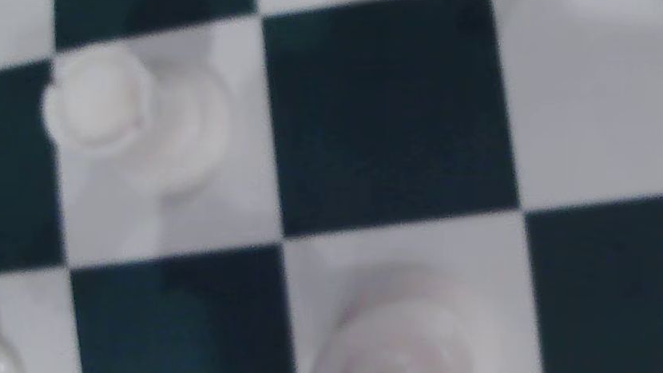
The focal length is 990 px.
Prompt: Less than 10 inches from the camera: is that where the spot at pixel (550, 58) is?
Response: yes

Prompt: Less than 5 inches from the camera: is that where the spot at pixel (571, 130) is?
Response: no

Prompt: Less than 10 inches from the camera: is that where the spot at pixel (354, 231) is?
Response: yes

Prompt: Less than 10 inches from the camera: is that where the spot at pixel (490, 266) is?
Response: yes

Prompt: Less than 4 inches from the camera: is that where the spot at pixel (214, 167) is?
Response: no

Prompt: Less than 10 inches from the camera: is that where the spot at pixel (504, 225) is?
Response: yes

